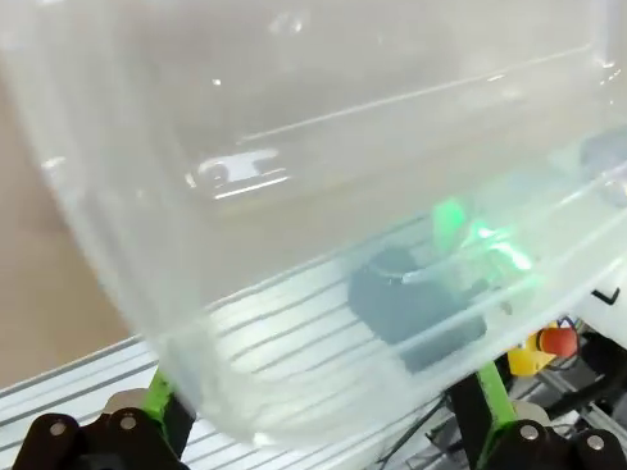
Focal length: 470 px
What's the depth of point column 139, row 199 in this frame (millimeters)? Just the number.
167

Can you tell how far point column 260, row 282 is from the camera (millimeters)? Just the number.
204

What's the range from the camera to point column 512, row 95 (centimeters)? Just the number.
23.3

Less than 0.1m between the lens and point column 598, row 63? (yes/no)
No.

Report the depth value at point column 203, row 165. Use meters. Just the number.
0.175

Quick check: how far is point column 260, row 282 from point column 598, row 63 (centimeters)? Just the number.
26.6

